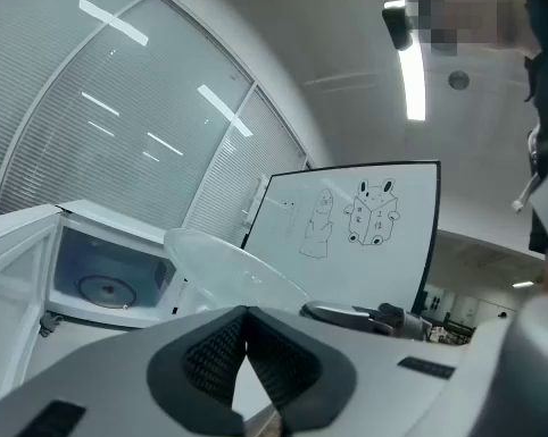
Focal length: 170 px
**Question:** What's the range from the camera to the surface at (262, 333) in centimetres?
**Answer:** The depth of the surface at (262, 333) is 8.5 cm.

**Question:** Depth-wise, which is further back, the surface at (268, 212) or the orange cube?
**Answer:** I can't tell, because I don't see any orange cube.

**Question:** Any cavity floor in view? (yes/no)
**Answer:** yes

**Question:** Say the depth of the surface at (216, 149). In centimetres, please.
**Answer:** By my estimate, the surface at (216, 149) is 116.8 cm from the camera.

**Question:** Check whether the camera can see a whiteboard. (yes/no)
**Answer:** yes

